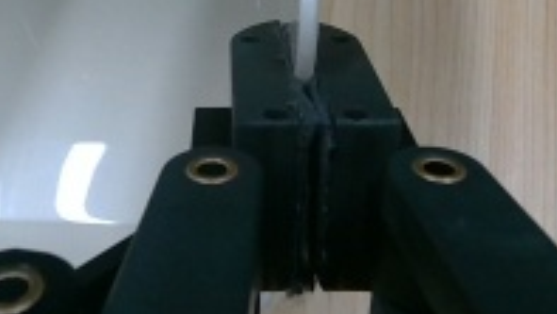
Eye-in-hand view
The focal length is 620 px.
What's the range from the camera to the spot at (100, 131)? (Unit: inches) 7.9 in
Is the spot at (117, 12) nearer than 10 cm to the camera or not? no
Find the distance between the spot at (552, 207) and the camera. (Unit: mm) 187 mm
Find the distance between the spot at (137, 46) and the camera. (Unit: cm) 21.7 cm
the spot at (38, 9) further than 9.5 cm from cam yes
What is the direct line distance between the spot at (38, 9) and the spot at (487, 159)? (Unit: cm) 16.8 cm
